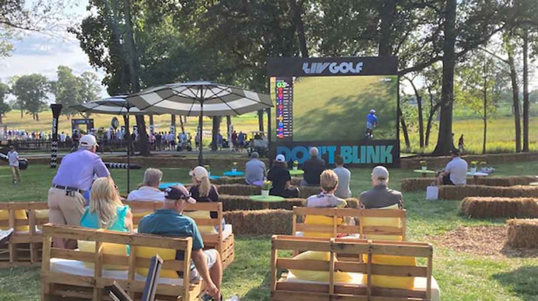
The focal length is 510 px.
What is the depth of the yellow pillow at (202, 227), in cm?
588.7
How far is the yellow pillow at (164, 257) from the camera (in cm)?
377.5
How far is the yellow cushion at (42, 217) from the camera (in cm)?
644.1
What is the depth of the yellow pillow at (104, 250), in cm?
397.1
